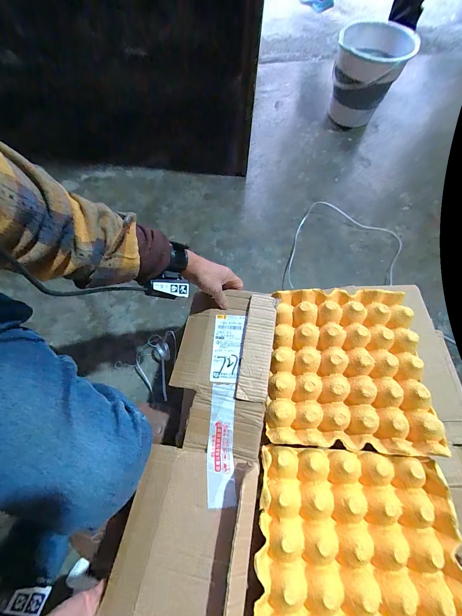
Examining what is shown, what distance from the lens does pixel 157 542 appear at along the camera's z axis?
364 mm

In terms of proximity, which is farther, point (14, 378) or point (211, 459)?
point (211, 459)

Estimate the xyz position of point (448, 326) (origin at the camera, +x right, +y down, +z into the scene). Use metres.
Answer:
(0.635, 0.055, 0.763)

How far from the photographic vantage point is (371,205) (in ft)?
3.123

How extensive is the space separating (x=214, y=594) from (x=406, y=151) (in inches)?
55.56

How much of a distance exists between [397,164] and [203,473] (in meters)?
1.234

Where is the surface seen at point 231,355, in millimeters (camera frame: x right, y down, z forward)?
(0, 90, 498)

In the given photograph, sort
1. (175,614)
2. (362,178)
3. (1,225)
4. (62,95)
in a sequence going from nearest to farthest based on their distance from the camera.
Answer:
(1,225) < (175,614) < (362,178) < (62,95)

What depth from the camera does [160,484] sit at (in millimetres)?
409

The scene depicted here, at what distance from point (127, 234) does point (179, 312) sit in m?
0.446

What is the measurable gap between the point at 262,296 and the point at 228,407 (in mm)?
218

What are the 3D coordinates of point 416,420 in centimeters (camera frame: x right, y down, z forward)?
(31.3, 18.9, 43.9)

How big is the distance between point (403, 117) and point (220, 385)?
133.7 centimetres

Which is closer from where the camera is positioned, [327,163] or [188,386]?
[188,386]

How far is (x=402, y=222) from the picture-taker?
920 mm

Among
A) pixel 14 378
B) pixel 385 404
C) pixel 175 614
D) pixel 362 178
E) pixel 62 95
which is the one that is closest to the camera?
pixel 14 378

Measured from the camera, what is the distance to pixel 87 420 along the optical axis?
0.235m

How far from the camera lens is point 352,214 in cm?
92.8

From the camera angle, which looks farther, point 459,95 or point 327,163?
point 459,95

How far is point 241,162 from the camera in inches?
43.15

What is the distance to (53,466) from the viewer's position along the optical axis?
0.689 feet

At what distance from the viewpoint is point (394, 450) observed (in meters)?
0.429

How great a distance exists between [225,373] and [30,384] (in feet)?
0.996
